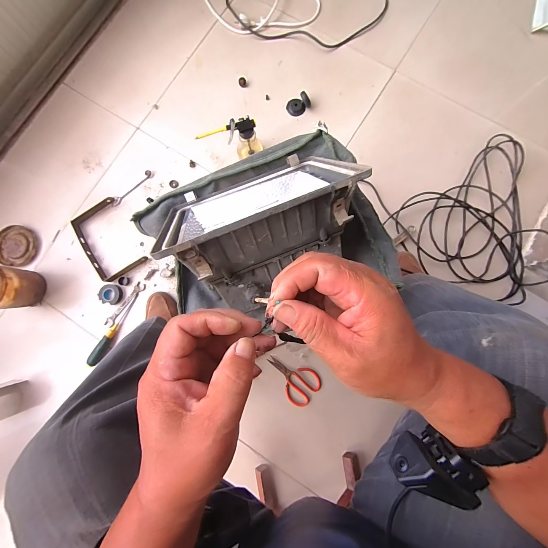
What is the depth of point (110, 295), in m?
0.720
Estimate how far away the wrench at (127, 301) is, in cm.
73.4
